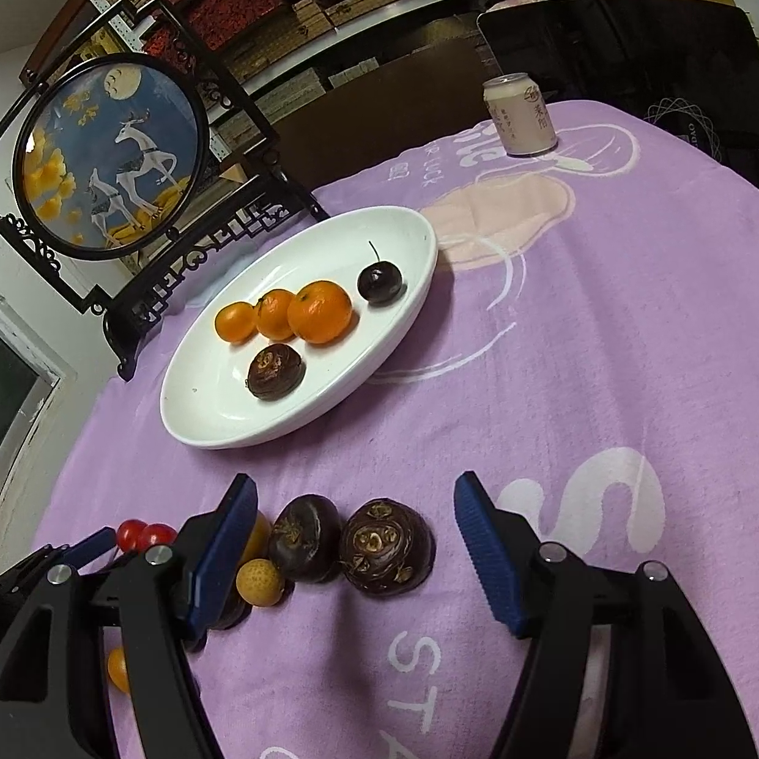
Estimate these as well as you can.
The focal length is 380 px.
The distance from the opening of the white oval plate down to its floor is 3.1 centimetres.
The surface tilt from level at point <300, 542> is 11 deg.
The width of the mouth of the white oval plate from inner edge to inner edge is 24.7 centimetres.
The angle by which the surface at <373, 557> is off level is 11 deg.
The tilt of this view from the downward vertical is 48 deg.
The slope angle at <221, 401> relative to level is 9 deg.
